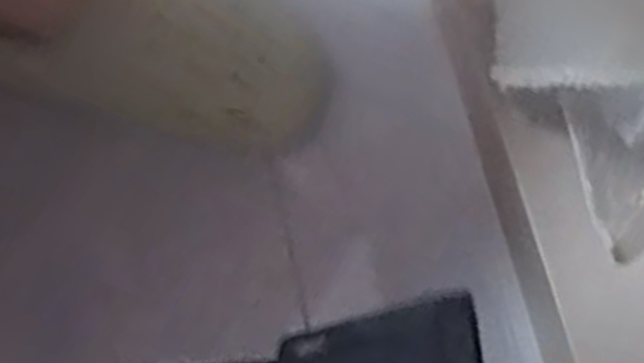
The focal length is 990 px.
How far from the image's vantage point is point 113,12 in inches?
24.93

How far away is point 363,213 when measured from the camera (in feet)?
1.976

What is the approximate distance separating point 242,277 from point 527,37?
0.795 feet

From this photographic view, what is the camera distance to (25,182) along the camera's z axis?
0.646m

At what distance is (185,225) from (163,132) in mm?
61

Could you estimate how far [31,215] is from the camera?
2.112 ft

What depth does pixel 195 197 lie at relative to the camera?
633 millimetres

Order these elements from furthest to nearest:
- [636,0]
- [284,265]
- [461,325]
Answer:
[284,265] → [636,0] → [461,325]

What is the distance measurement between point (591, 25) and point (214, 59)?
26.1 centimetres

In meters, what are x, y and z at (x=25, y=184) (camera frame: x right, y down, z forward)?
(-0.185, 0.001, 0.646)

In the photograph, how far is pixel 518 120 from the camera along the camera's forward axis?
529 millimetres

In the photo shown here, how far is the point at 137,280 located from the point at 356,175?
14.9 cm

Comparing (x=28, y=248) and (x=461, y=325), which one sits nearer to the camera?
(x=461, y=325)

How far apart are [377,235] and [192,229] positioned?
11.8 cm

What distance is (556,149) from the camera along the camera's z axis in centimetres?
53.0

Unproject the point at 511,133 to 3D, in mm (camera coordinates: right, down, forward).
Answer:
(102, -25, 528)

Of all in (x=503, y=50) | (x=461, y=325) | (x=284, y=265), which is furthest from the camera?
(x=284, y=265)

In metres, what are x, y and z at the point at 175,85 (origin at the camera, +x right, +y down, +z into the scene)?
(-0.092, -0.061, 0.633)

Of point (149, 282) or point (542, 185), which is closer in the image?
point (542, 185)

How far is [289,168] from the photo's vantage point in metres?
0.617

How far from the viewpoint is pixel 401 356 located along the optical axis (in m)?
0.331

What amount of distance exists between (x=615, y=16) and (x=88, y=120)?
0.349 meters
